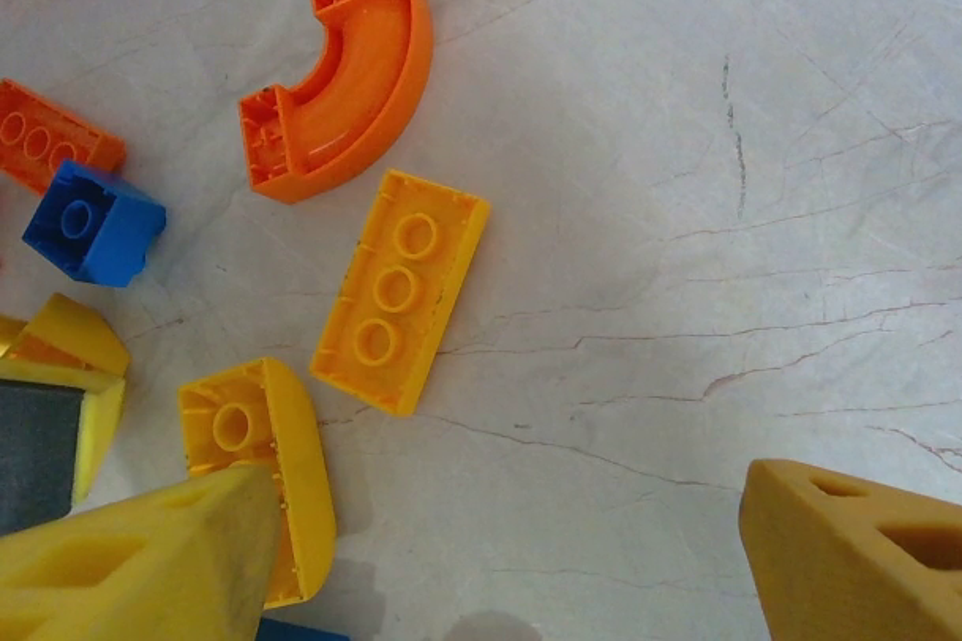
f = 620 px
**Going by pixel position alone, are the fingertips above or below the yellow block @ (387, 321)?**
Below

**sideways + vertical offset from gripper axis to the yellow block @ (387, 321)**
3.4 cm to the left, then 2.1 cm down

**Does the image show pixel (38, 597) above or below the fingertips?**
Below

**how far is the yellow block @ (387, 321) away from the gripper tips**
Around 9.4 cm

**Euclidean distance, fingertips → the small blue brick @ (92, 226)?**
Around 18.0 cm

